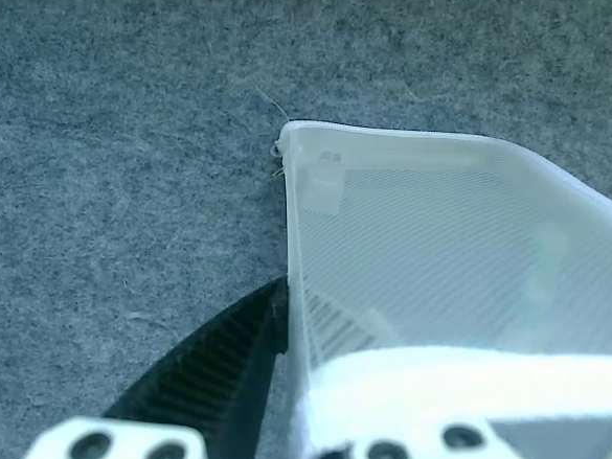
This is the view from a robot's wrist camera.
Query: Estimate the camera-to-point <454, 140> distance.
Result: around 10.0 inches
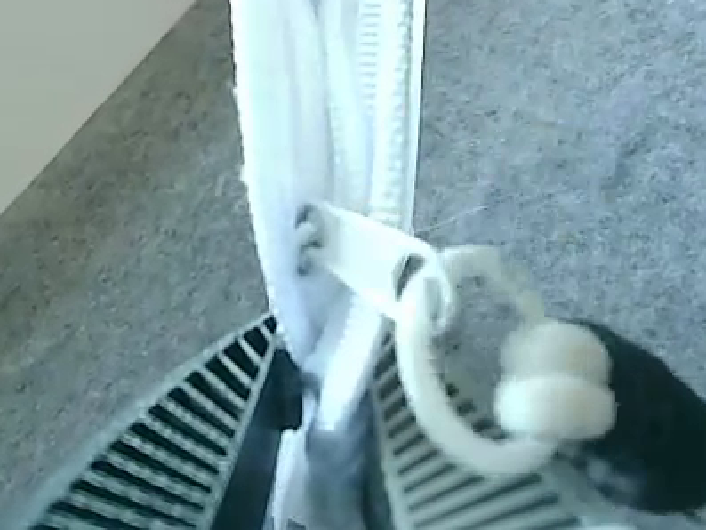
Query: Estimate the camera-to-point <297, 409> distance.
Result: around 4.6 inches
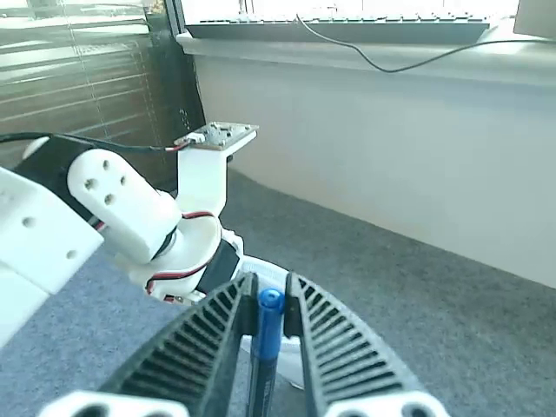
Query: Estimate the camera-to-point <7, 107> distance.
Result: around 23.3 inches
